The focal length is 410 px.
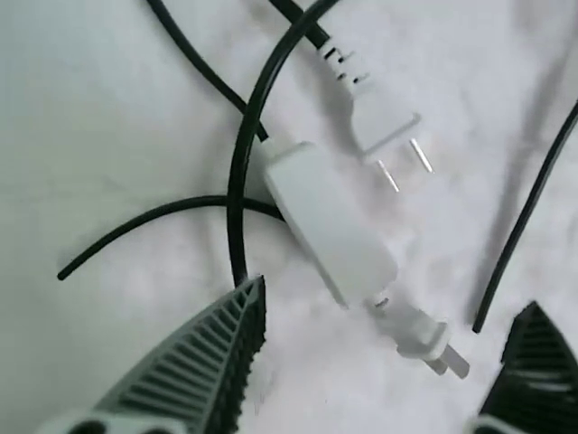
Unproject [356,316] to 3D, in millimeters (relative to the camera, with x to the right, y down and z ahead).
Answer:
(30, 41, 162)

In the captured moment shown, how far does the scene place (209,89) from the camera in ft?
0.42

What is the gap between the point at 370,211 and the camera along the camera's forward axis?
0.474 ft

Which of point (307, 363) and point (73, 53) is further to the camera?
point (307, 363)

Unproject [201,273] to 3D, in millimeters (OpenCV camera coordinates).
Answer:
(-30, 23, 155)

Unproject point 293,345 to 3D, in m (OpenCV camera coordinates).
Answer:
(0.005, 0.054, 0.168)

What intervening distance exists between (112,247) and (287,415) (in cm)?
10.5

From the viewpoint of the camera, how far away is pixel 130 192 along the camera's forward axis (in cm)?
14.4

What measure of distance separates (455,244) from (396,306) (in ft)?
0.11

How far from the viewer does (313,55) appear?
12.4 cm

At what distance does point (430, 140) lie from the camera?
0.441ft

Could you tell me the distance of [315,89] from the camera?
5.04 inches

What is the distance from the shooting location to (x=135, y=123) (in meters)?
0.13

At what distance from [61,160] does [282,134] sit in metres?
0.08

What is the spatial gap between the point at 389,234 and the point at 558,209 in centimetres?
6.0

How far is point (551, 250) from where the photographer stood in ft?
0.49

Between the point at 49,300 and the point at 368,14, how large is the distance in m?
0.15

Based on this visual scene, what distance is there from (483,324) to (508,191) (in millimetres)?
56

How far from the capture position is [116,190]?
144 millimetres

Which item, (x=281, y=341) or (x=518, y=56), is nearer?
(x=518, y=56)
